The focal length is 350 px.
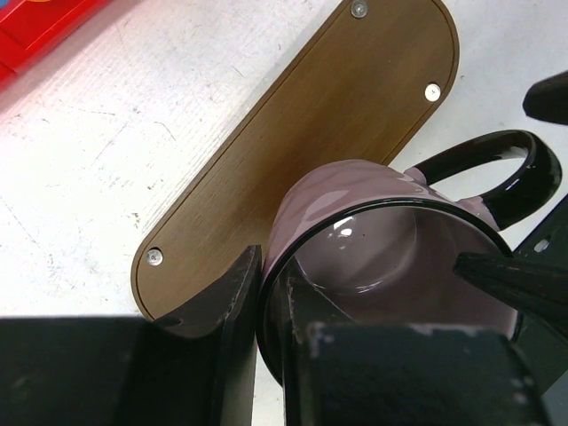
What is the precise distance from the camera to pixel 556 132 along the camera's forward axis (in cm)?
29.4

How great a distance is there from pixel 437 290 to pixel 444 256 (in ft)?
0.051

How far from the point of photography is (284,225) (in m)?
0.132

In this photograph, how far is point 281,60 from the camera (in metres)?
0.259

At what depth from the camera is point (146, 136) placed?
0.257 m

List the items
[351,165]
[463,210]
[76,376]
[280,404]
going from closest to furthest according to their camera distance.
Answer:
[76,376], [463,210], [351,165], [280,404]

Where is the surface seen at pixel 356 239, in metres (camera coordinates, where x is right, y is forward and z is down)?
(0.038, 0.177, 0.011)

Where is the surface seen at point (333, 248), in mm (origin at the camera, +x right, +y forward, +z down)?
(26, 177, 16)

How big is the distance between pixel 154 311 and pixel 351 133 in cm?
19.2

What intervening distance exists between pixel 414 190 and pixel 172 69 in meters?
0.208

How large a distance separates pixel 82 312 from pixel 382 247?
0.784ft

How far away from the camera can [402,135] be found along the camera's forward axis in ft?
0.830

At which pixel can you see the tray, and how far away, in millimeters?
[293, 151], 245 millimeters

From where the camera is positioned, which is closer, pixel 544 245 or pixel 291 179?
pixel 291 179

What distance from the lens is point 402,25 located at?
238 millimetres

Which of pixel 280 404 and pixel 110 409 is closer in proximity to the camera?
pixel 110 409

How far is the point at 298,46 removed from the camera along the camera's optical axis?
0.848 feet

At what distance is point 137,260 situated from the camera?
0.245 meters
